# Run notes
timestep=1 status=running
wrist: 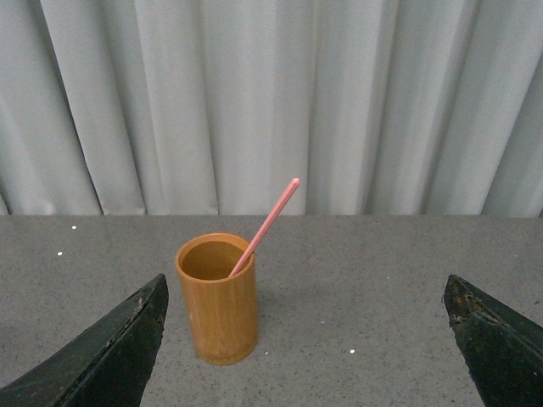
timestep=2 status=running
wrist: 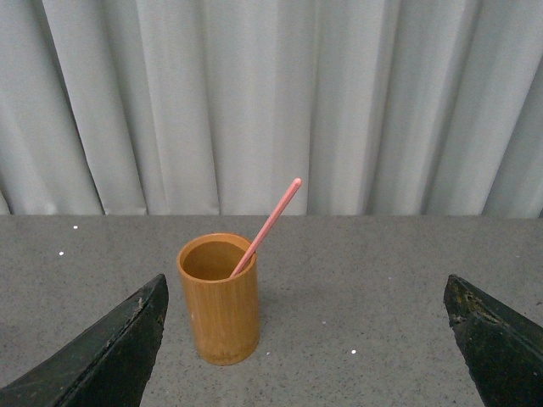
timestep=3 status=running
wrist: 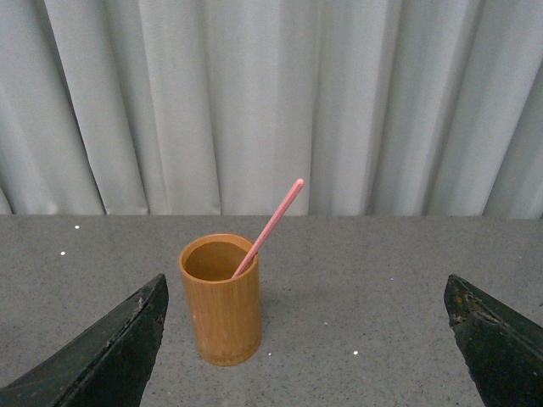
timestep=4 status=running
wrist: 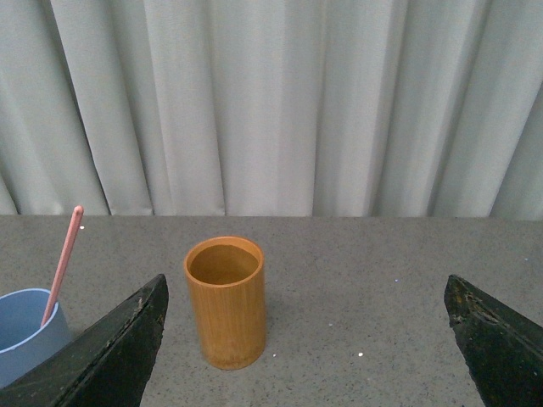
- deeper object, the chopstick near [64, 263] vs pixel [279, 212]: pixel [279, 212]
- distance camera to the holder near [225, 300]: 0.324 meters
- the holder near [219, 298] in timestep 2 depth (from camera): 0.326 meters
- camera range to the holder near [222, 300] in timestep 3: 0.326 meters
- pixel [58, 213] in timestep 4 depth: 0.659 meters
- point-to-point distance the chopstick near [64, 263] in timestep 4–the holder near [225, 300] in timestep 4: 0.143 meters
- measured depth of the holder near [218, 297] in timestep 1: 0.326 meters
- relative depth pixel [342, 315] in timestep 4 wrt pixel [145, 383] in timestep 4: 0.361 meters
